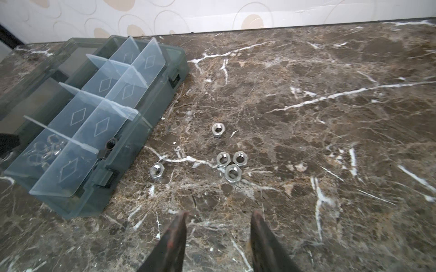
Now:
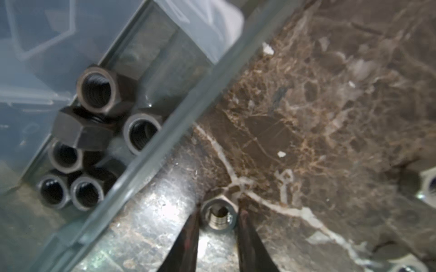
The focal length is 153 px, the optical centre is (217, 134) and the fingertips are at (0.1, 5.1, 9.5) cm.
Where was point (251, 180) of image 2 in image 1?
[166, 155]
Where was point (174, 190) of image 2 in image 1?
[138, 172]
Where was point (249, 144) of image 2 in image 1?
[163, 144]
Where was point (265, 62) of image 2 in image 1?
[163, 121]
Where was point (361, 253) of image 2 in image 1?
[213, 163]
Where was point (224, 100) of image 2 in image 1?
[152, 135]
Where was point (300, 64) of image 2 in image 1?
[173, 118]
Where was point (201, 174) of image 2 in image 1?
[148, 161]
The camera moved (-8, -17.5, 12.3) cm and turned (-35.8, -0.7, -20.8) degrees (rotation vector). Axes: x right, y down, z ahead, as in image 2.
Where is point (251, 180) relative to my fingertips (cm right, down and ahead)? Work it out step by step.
In image 1: (166, 155)
Lens distortion: small
With the camera's turn undone = (166, 155) rotated by (35.8, 0.7, 20.8) degrees = (175, 31)
Disparity in y = 31 - 180 = -149 px
Pixels from centre = 31 - 134 = -103 px
Depth = (focal length * move down - pixels from centre * move ahead) / disparity = (153 * (-17.5) - (-103) * 12.3) / (-149) = (-2677.5 - (-1266.9)) / (-149) = -1410.6 / (-149) = 9.5 cm
Right of the camera ≈ 2.1 cm
Down from the camera ≈ 2.6 cm
From the fingertips = (right, down, depth) - fingertips = (2.1, 2.6, 9.5) - (0.1, 5.1, 9.5) = (2.0, -2.5, 0.0) cm
Would closing now pinch that exact spot? no
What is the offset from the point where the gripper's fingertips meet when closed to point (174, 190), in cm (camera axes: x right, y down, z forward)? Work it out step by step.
In image 1: (138, 172)
Lens distortion: small
With the camera's turn undone = (138, 172) rotated by (35.8, 0.7, 20.8) degrees = (142, 40)
Disparity in y = 40 - 190 = -150 px
Pixels from centre = 40 - 134 = -94 px
Depth = (focal length * move down - pixels from centre * move ahead) / disparity = (153 * (-17.5) - (-94) * 12.3) / (-150) = (-2677.5 - (-1156.2)) / (-150) = -1521.3 / (-150) = 10.1 cm
Right of the camera ≈ -2.9 cm
Down from the camera ≈ 3.5 cm
From the fingertips = (right, down, depth) - fingertips = (-2.9, 3.5, 10.1) - (0.1, 5.1, 9.5) = (-3.0, -1.6, 0.6) cm
Would closing now pinch that exact spot? maybe
